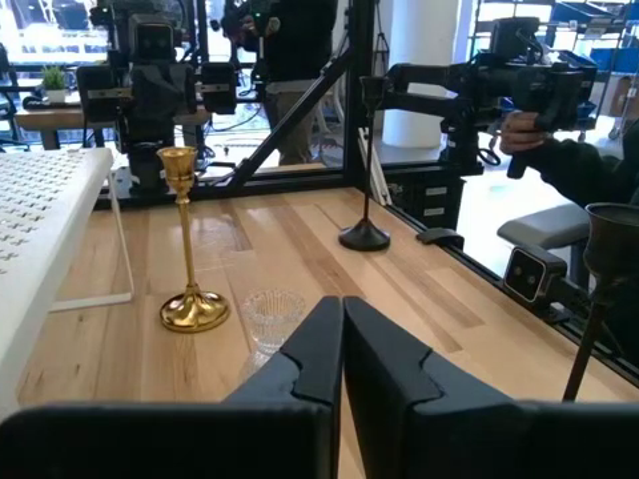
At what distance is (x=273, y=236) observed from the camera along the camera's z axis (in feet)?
2.00

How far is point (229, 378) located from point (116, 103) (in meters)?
0.35

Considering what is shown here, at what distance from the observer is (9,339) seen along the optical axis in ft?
0.42

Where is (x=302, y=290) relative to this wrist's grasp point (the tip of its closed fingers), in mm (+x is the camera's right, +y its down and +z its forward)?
(-25, 36, 365)

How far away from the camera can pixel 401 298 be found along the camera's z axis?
1.518ft

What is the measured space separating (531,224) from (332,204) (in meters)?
0.39

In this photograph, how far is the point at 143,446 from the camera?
1.38 inches

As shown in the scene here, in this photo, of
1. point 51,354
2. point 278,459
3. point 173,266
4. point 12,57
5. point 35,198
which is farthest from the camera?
point 12,57

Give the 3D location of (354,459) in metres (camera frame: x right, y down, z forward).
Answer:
(0.023, 0.143, 0.277)

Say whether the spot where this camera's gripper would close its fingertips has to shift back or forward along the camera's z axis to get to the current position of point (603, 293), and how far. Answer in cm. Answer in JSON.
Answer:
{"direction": "forward", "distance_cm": 10.3}

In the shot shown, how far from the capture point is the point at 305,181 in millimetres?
812

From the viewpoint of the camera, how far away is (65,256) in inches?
7.85

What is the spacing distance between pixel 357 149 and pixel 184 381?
580 millimetres

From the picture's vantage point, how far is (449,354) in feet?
1.24

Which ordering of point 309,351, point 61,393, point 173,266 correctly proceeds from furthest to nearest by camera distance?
point 173,266 > point 61,393 > point 309,351

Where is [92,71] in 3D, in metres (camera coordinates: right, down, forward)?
(-0.259, -0.192, 0.482)

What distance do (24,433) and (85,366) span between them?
37.2 cm

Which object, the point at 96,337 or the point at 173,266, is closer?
the point at 96,337

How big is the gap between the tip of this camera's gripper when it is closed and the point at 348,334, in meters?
0.02

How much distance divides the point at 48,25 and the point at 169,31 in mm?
3541

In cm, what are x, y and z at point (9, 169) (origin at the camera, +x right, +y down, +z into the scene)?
(-23.8, -5.4, 32.0)

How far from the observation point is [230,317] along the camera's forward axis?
0.42 meters

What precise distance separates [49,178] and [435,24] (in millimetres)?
3324

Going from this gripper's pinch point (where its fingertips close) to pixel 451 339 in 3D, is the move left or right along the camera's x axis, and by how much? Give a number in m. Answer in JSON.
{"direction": "right", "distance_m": 0.115}

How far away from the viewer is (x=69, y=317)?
418 millimetres

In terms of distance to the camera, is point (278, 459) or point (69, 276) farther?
point (69, 276)

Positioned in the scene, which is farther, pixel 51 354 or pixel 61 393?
pixel 51 354
